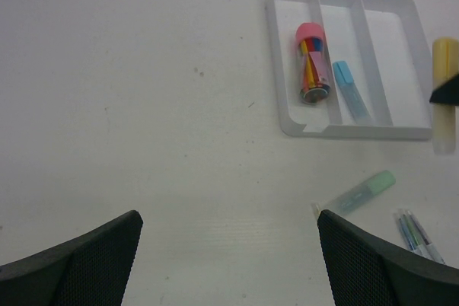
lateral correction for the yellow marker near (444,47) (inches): 8 right
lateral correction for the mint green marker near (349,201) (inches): 6 right
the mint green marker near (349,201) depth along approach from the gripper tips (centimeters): 17
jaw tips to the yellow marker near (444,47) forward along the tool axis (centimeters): 19
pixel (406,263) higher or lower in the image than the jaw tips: lower
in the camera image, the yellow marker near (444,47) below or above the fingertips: above
